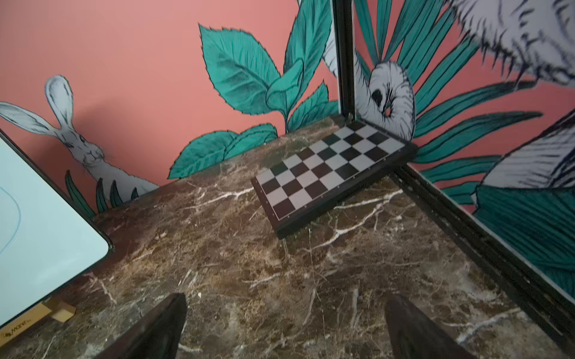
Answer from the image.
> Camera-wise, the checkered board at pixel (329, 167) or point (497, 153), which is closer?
Pretty sure it's point (497, 153).
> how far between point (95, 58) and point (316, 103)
Roughly 49.9 centimeters.
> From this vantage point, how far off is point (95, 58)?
About 39.9 centimeters from the camera.
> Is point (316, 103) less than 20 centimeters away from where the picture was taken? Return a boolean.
False
